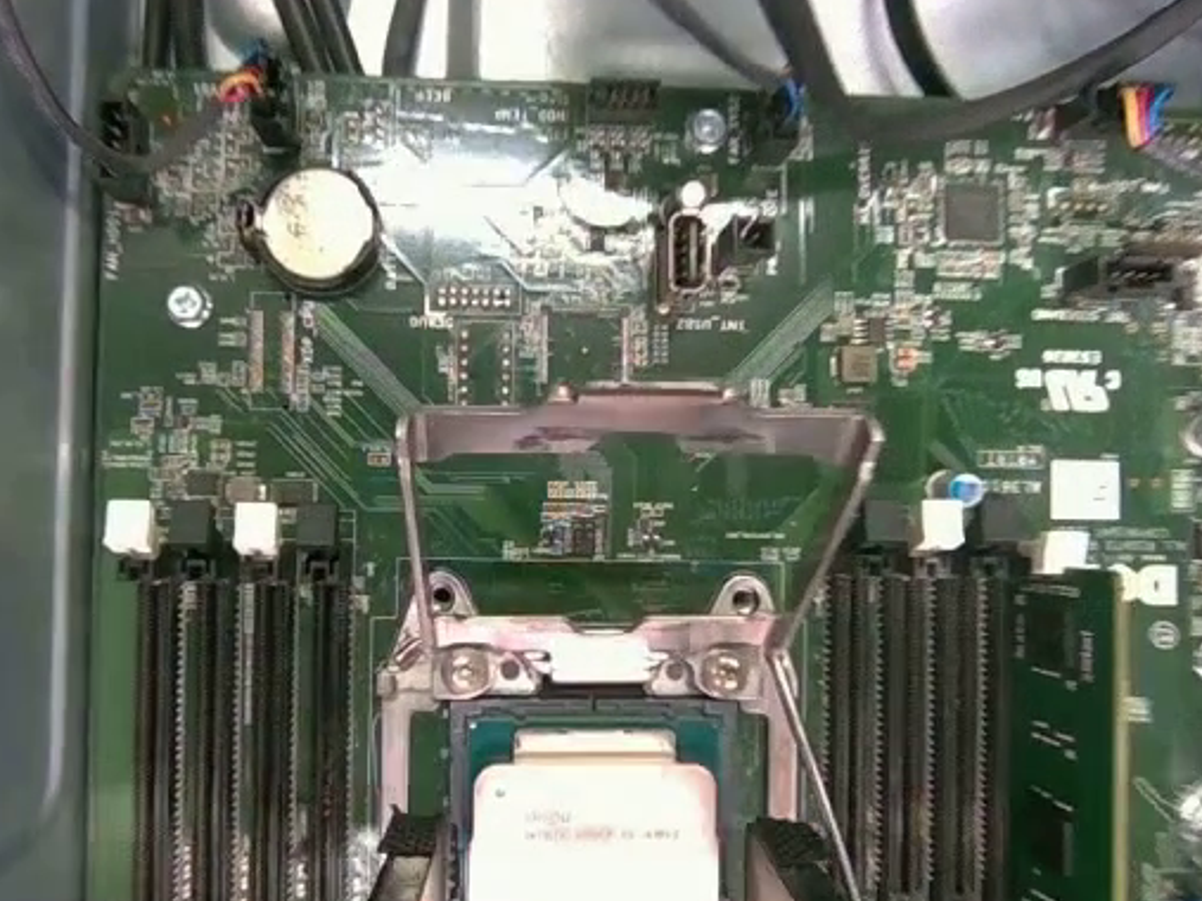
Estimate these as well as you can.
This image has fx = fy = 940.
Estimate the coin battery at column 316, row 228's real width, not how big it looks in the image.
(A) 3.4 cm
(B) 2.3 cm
B
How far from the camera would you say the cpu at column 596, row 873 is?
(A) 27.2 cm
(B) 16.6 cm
B
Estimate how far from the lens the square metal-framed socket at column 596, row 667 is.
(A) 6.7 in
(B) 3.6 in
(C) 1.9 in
A
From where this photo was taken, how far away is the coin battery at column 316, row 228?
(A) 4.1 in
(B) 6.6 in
B
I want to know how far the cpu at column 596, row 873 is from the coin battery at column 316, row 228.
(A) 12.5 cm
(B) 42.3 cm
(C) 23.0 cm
A
